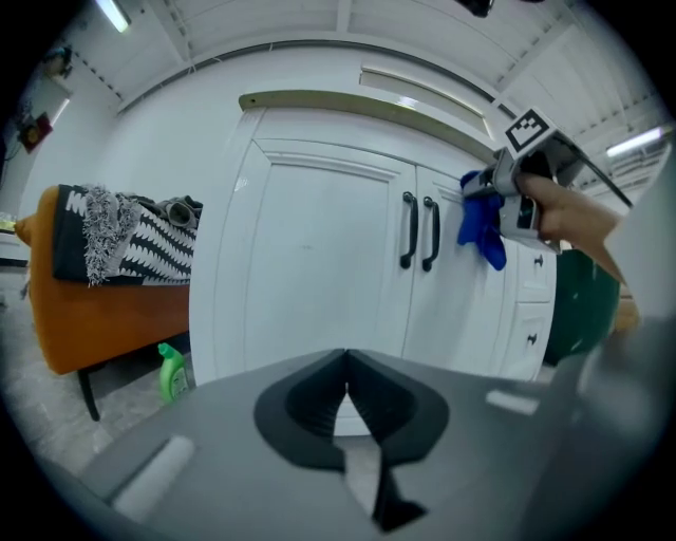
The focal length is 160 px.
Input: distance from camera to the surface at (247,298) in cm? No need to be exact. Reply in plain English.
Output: In camera coordinates, the surface at (247,298) has a depth of 20 centimeters.
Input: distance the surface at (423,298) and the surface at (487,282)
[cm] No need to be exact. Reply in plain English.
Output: The distance from the surface at (423,298) to the surface at (487,282) is 16 centimeters.
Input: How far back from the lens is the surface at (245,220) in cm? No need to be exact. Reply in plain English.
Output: The camera sees the surface at (245,220) at a depth of 20 centimeters.
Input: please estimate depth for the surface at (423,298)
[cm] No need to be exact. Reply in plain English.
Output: The z-distance from the camera to the surface at (423,298) is 23 centimeters.
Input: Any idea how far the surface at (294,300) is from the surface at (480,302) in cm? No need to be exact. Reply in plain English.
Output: A string stretched from the surface at (294,300) to the surface at (480,302) would measure 33 centimeters.
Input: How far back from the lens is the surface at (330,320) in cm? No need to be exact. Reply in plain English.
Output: The camera sees the surface at (330,320) at a depth of 21 centimeters.
